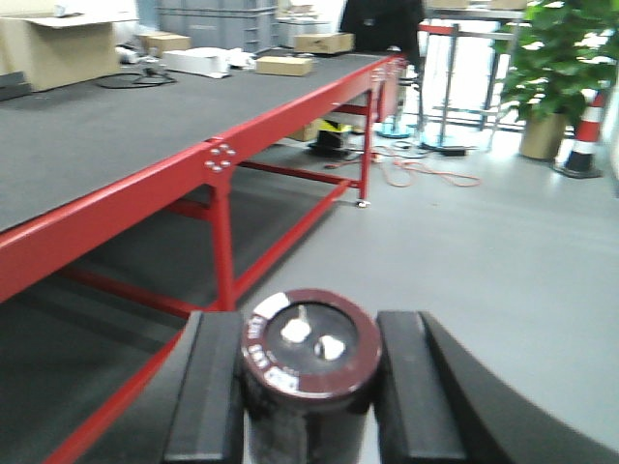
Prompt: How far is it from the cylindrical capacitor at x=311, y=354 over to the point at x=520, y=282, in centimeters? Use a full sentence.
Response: As the crow flies, the cylindrical capacitor at x=311, y=354 to the point at x=520, y=282 is 205.3 cm.

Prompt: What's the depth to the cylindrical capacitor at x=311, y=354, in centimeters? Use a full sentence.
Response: From the viewpoint of this photo, the cylindrical capacitor at x=311, y=354 is 9.7 cm away.

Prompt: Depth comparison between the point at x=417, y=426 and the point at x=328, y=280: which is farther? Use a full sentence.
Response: When the point at x=417, y=426 and the point at x=328, y=280 are compared by camera distance, the farther is the point at x=328, y=280.

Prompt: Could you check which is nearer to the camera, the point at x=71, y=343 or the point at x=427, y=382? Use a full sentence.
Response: The point at x=71, y=343 and the point at x=427, y=382 differ in depth, and the closer of them is the point at x=427, y=382.

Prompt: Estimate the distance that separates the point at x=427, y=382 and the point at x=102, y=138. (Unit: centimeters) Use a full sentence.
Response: The actual distance between the point at x=427, y=382 and the point at x=102, y=138 is close to 134.6 cm.

